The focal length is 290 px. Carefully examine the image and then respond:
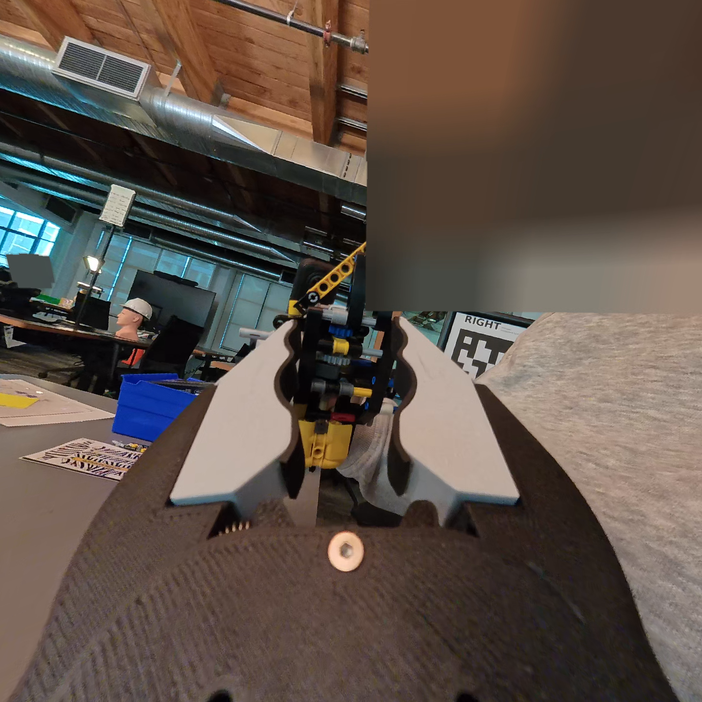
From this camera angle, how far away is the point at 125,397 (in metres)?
0.52

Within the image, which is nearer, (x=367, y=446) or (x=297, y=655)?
(x=297, y=655)

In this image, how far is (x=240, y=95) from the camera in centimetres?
312.2

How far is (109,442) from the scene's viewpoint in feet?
1.57

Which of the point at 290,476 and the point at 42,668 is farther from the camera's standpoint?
the point at 290,476

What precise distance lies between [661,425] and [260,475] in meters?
0.23

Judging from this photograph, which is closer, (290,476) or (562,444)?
(290,476)

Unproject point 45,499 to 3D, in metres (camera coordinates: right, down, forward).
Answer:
(-0.317, 0.155, 0.306)

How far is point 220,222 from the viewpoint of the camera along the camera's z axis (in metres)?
4.98

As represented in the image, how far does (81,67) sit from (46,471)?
11.814 feet

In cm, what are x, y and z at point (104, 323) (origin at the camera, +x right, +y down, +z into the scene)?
(-301.5, -33.4, 360.6)

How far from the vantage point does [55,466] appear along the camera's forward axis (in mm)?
368

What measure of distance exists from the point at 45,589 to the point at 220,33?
3.85 m

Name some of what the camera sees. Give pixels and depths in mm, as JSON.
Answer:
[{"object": "sticker sheet", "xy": [87, 457], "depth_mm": 412}, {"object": "yellow beam", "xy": [336, 277], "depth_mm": 167}]

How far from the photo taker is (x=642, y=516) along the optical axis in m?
0.15

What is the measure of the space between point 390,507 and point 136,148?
227.97 inches

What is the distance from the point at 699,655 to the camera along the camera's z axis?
0.11m

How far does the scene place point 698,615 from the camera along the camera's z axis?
4.59 inches
